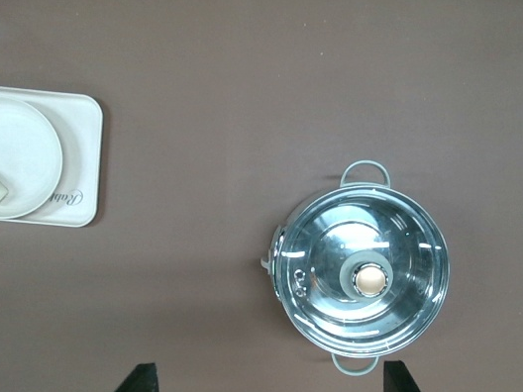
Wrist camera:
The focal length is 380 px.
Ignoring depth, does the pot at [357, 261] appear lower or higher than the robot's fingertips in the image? higher
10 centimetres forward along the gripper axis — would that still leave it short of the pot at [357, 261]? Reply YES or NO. YES
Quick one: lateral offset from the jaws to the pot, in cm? 9.1 centimetres to the right
